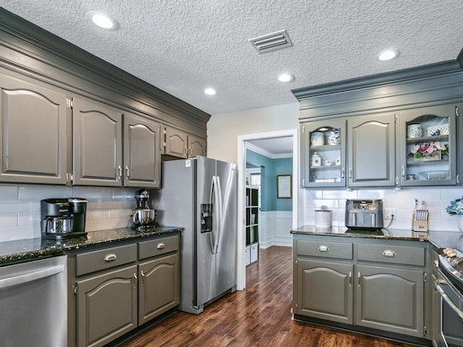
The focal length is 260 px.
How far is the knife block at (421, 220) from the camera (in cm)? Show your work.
Endpoints: (420, 209), (420, 232)
Real size ~ 22.9 cm
Apparent size = 232 - 209 = 23 px
Distance from the camera = focal length * real size / apparent size = 260 * 22.9 / 23 = 258.9 cm
